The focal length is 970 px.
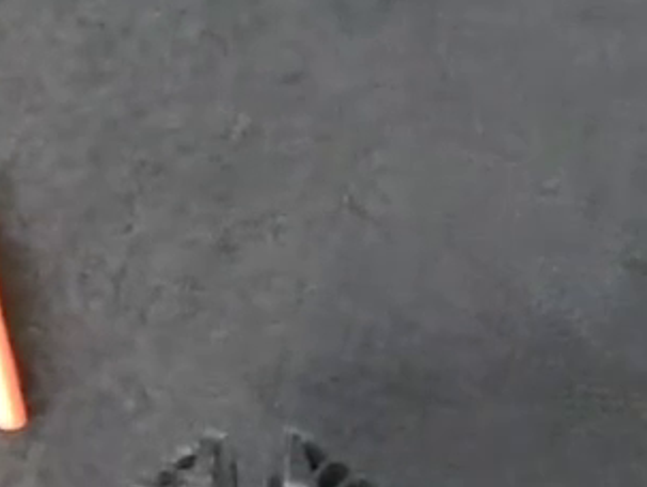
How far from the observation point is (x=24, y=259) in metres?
0.144

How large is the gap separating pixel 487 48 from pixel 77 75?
62mm

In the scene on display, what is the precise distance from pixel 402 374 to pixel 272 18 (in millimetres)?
57

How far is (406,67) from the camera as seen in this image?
0.150 meters

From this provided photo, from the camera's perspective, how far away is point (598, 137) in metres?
0.153

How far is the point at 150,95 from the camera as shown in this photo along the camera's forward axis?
147 millimetres

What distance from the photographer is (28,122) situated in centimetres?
14.5

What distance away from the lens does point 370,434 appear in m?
0.148

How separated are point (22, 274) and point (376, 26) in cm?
6.5

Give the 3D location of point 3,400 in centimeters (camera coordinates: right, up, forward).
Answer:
(-4.6, -2.3, 13.8)

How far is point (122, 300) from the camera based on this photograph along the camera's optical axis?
0.145m

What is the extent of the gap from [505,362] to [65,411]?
0.223ft

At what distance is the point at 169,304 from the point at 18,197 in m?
0.027

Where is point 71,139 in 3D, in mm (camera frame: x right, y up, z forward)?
(-37, 15, 145)

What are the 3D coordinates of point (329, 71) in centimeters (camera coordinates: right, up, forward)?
(0.1, 2.6, 14.9)

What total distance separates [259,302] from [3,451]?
0.146ft

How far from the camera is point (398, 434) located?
0.149 m

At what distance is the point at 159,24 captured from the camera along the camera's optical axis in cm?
14.7
